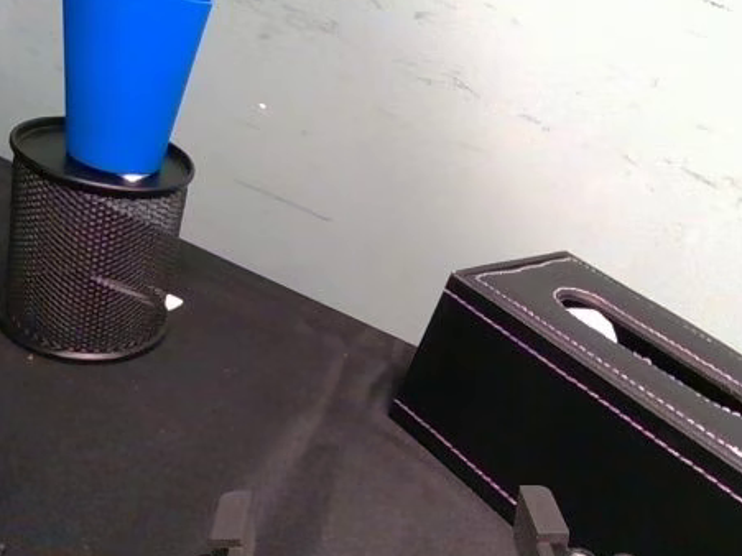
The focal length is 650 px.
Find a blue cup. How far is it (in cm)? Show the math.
Pixel: (132, 22)
Opposite edges: (65, 54), (183, 90)
Apparent size = sqrt((183 - 65)^2 + (90 - 54)^2) = 123 px
Actual size ≈ 5.1 cm
Depth = focal length * actual size / apparent size = 650 * 5.1 / 123 = 27.0 cm
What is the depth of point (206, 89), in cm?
71.4
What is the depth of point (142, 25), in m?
0.260
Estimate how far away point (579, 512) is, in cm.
29.7
